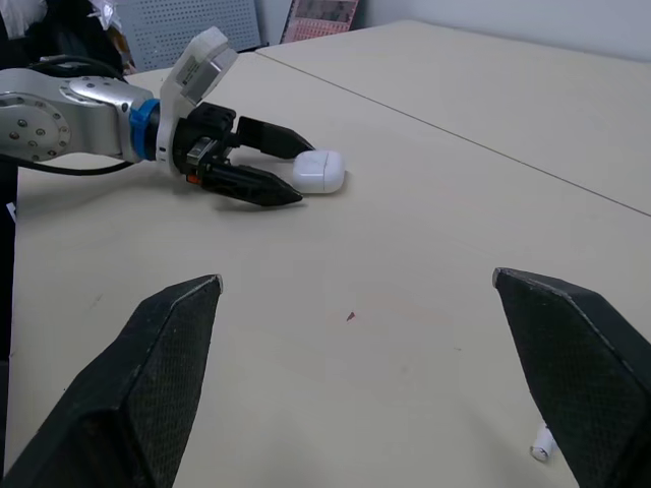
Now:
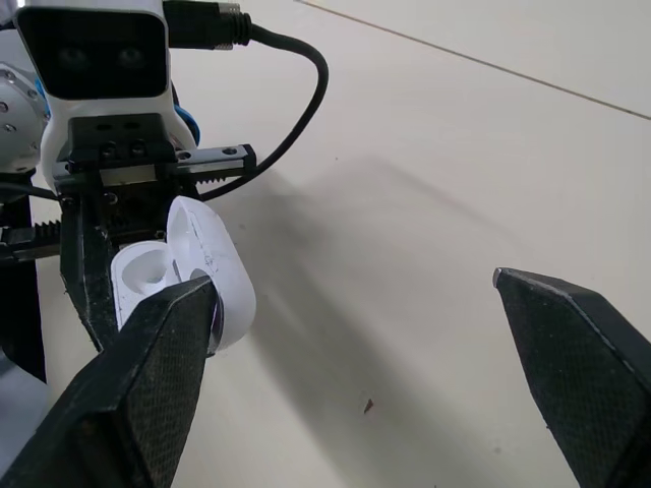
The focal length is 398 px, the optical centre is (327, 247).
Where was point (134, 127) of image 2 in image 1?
moved
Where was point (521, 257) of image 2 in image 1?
[480, 237]
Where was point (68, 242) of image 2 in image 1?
moved
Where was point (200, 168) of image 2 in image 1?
moved
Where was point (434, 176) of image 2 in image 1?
[413, 184]
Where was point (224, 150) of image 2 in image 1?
moved
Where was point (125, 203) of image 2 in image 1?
moved
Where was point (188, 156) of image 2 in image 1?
moved
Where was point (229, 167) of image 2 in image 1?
moved
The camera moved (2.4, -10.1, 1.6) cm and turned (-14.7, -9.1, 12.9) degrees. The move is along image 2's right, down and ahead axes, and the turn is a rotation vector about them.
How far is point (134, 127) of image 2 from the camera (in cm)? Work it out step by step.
Match in image 1: it moved, so can't triangulate
Depth by eye ≈ 15.5 cm
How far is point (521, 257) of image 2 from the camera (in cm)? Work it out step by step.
Match in image 1: (480, 237)
Lens distortion: small
With the camera's turn undone = (480, 237) rotated by (14.7, 9.1, -12.9) degrees = (549, 80)
Disparity in y = 80 − 257 = -177 px
Pixels from centre = 80 − 247 = -167 px
Depth = (focal length × move down − pixels from centre × move ahead) / disparity = (398 × (-10.1) − (-167) × 1.6) / (-177) = (-4019.8 − (-267.2)) / (-177) = -3752.6 / (-177) = 21.2 cm
